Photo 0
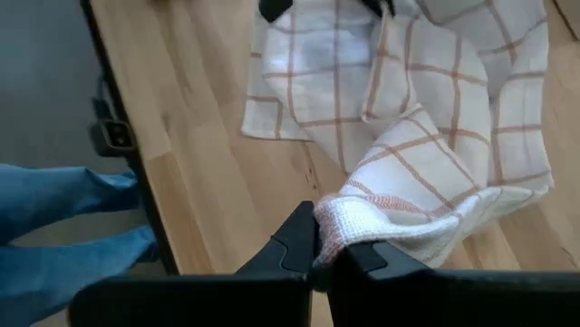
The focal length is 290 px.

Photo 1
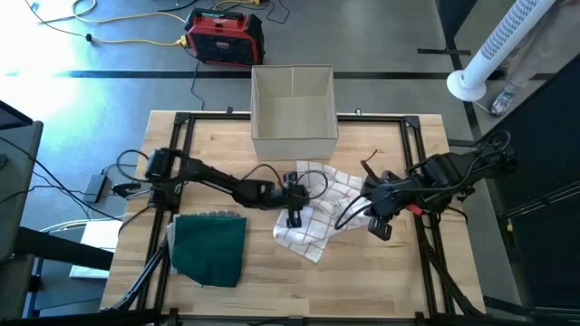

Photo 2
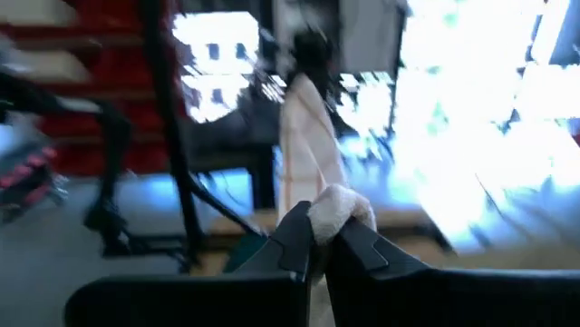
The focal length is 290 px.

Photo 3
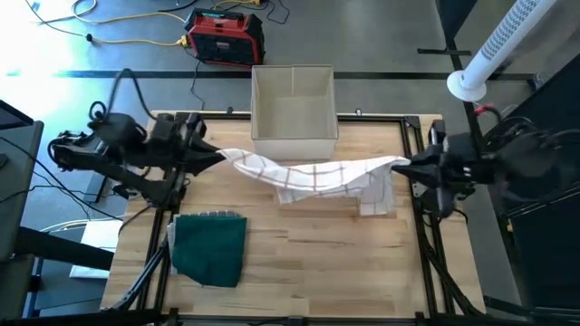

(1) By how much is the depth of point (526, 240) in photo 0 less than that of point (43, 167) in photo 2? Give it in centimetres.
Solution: 239.6 cm.
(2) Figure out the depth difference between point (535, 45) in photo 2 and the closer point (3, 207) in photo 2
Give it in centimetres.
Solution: About 51.2 cm.
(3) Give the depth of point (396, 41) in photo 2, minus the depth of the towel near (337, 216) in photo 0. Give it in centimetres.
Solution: 295.3 cm.
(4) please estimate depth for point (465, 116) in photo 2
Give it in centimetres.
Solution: About 342.8 cm.
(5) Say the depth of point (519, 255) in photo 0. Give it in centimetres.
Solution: About 32.0 cm.
